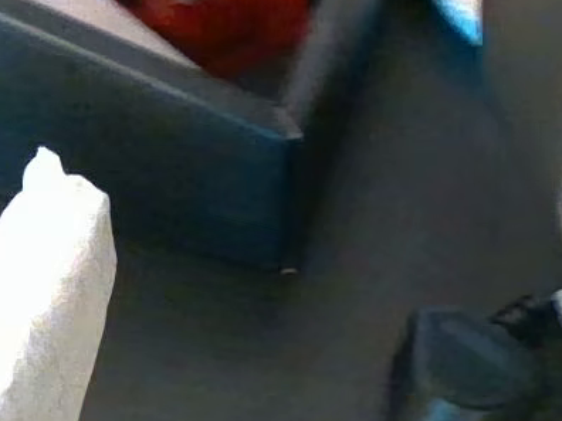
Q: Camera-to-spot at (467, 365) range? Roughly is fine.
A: 18 cm
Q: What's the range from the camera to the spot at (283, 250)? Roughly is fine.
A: 22 cm
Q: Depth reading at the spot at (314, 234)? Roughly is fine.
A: 23 cm
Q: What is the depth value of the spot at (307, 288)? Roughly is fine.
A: 22 cm
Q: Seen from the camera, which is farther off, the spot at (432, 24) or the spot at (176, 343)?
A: the spot at (432, 24)
